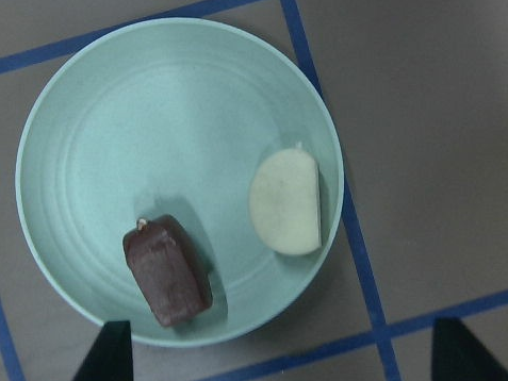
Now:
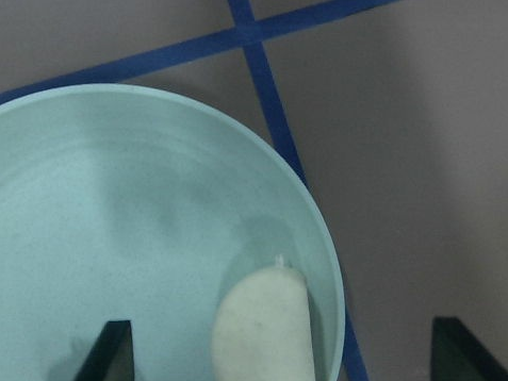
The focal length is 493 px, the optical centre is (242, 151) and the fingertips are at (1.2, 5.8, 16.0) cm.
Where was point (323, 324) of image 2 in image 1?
[328, 192]
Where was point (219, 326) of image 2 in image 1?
[254, 183]
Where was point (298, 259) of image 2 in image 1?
[313, 148]
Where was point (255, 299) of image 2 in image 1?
[279, 166]
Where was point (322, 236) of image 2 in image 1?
[329, 130]
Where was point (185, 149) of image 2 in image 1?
[236, 68]
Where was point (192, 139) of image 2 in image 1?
[240, 61]
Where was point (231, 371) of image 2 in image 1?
[261, 212]
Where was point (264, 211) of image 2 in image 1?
[290, 114]
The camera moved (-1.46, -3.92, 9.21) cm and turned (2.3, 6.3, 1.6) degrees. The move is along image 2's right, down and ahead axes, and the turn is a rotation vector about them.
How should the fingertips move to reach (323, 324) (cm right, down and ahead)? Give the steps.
Same point in image 1: (328, 192)
Lens distortion: small
Corrected for the turn = (328, 192) rotated by (-2.3, -6.3, -1.6) degrees = (275, 210)
Disparity in y = 210 - 324 = -114 px
Pixels from centre = 210 - 151 = 59 px
Depth = (focal length * move down - pixels from centre * move ahead) / disparity = (493 * (-3.92) - 59 * 9.21) / (-114) = (-1932.56 - 543.39) / (-114) = -2475.95 / (-114) = 21.7 cm
Right of the camera = (x - centre x) * depth / focal length = (323 - 242) * 21.7 / 493 = 3.6 cm
Down from the camera = (y - centre y) * depth / focal length = (324 - 151) * 21.7 / 493 = 7.6 cm
Offset = (right, down, depth) - fingertips = (3.6, 7.6, 21.7) - (1.2, 5.8, 16.0) = (2.4, 1.8, 5.7) cm
Between the fingers? no
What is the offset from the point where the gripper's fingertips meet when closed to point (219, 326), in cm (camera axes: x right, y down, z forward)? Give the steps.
Same point in image 1: (254, 183)
Lens distortion: small
Corrected for the turn = (254, 183) rotated by (-2.3, -6.3, -1.6) degrees = (201, 204)
Disparity in y = 204 - 326 = -122 px
Pixels from centre = 204 - 151 = 53 px
Depth = (focal length * move down - pixels from centre * move ahead) / disparity = (493 * (-3.92) - 53 * 9.21) / (-122) = (-1932.56 - 488.13) / (-122) = -2420.69 / (-122) = 19.8 cm
Right of the camera = (x - centre x) * depth / focal length = (219 - 242) * 19.8 / 493 = -0.9 cm
Down from the camera = (y - centre y) * depth / focal length = (326 - 151) * 19.8 / 493 = 7.0 cm
Offset = (right, down, depth) - fingertips = (-0.9, 7.0, 19.8) - (1.2, 5.8, 16.0) = (-2.1, 1.2, 3.8) cm
Between the fingers? no
